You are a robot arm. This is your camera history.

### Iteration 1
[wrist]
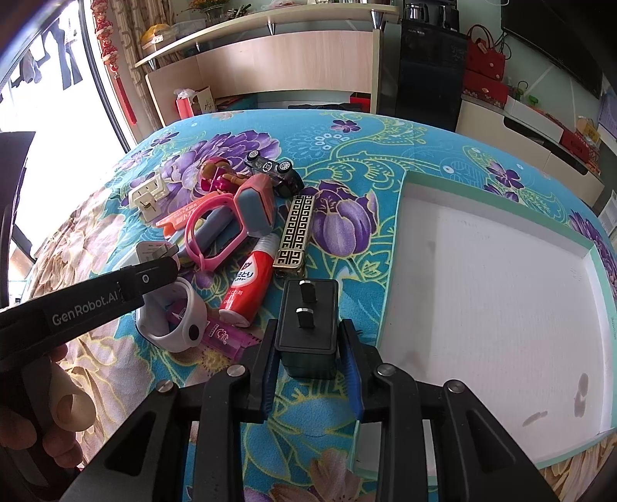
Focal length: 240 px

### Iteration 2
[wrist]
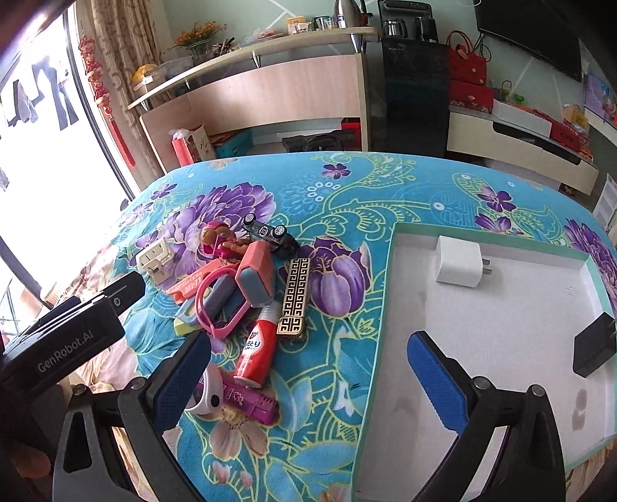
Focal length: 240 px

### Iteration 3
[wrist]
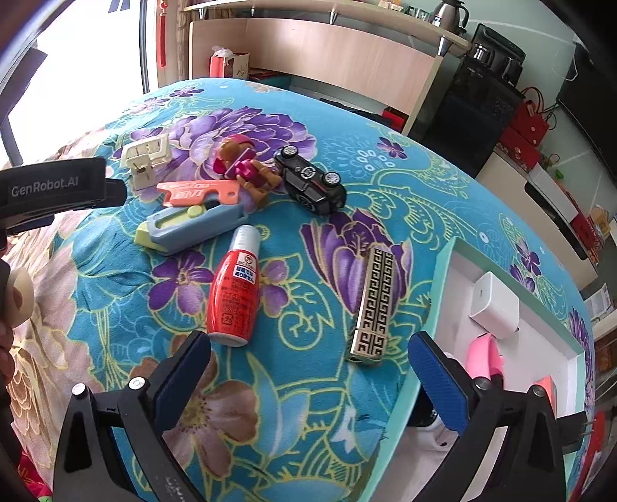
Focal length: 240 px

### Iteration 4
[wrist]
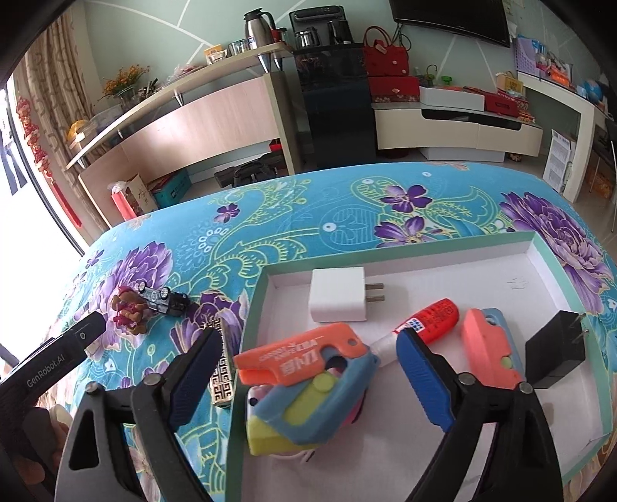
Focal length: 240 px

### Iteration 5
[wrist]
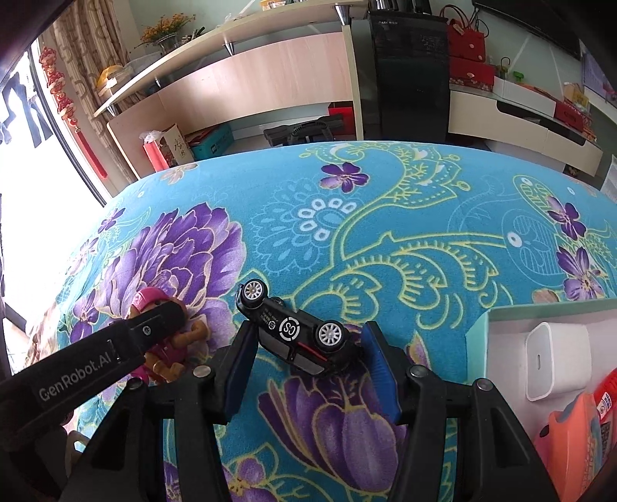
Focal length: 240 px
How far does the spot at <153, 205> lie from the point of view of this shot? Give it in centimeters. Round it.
26 cm.

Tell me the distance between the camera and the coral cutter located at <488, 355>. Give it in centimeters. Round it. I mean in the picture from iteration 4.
11 cm.

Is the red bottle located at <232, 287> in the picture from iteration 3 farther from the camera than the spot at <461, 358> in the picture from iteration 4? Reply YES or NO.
NO.

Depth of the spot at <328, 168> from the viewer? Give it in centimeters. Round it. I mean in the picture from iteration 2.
34 cm.

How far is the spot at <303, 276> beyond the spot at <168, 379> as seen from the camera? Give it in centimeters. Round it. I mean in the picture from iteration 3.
9 cm.

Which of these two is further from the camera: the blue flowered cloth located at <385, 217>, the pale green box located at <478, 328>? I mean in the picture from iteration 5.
The blue flowered cloth.

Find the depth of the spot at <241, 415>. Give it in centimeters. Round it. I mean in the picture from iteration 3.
10 cm.

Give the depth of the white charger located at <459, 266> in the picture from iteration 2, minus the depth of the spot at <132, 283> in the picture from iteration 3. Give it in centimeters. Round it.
5 cm.

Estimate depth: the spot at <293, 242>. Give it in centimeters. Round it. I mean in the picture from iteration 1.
17 cm.

